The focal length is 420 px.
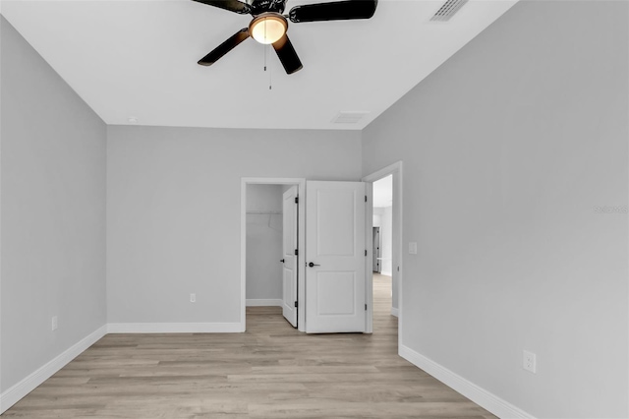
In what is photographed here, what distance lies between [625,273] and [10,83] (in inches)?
156

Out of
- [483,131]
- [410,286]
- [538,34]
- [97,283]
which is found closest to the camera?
[538,34]

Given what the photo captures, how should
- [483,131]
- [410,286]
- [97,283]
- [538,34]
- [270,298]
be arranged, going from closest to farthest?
[538,34]
[483,131]
[410,286]
[97,283]
[270,298]

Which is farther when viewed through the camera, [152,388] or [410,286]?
[410,286]

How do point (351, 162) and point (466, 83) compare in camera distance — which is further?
point (351, 162)

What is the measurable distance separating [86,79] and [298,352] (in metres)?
3.38

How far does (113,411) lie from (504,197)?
302 cm

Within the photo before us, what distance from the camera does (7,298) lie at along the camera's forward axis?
2.96 metres

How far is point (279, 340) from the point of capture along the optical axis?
16.3 feet

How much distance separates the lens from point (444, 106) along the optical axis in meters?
3.59

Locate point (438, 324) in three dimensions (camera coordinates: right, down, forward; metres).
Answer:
(1.07, 0.98, 3.64)

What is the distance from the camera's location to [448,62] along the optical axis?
11.5 ft

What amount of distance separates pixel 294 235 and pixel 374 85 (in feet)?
8.02

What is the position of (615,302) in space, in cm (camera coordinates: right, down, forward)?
(146, 45, 204)

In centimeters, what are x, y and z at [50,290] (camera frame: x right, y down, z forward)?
(-229, 70, 368)

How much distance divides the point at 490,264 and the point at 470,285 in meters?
0.31

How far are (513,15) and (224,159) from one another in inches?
150

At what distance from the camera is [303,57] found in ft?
11.3

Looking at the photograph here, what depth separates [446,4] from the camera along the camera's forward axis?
105 inches

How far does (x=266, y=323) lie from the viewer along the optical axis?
598 cm

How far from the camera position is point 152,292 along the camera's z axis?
5.41m

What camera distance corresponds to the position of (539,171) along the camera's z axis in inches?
99.1

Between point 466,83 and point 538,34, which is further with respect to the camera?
point 466,83
